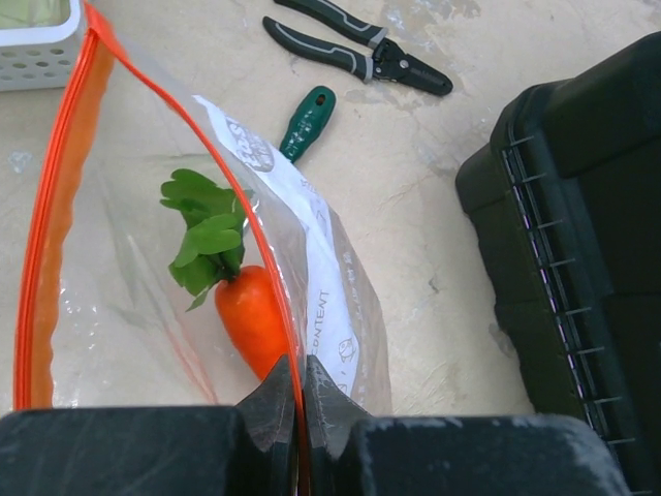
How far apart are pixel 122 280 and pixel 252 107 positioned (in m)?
0.175

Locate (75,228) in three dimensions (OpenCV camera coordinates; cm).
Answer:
(-19.3, -1.4, 32.8)

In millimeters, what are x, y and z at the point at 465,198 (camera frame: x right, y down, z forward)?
(115, -42, 393)

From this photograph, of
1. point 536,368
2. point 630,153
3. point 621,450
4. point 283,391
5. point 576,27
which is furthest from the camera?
point 576,27

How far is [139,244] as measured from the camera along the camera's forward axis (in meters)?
0.337

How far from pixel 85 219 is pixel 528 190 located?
315 millimetres

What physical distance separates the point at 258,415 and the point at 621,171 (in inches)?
9.71

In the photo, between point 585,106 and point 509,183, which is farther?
point 509,183

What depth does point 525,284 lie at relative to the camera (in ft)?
1.093

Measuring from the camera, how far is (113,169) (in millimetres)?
341

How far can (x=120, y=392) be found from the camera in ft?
1.045

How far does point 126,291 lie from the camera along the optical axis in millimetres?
330

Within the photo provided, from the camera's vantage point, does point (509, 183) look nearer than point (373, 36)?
Yes

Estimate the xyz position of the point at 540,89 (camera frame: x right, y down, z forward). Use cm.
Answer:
(13.5, -10.2, 29.6)

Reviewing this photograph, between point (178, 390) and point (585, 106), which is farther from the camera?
point (178, 390)

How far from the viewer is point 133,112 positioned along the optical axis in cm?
35.1

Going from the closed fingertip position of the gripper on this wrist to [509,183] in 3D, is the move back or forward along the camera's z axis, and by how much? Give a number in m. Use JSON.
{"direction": "forward", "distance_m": 0.150}

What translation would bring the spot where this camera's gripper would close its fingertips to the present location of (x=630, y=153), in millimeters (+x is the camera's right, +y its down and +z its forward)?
(167, -87, 96)

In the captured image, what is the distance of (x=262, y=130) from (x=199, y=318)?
0.532 ft

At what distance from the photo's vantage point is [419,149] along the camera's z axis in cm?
40.4

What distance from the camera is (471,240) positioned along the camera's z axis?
15.80 inches

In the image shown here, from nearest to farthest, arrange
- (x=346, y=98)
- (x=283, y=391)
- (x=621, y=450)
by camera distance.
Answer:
(x=283, y=391) → (x=621, y=450) → (x=346, y=98)

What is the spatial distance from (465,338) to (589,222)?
5.95 inches

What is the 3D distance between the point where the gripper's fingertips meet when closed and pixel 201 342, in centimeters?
21.4

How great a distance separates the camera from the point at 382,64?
1.313 feet

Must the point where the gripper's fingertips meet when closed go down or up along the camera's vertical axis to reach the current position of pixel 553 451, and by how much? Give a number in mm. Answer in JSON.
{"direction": "up", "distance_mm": 23}

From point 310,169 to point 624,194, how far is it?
0.221 meters
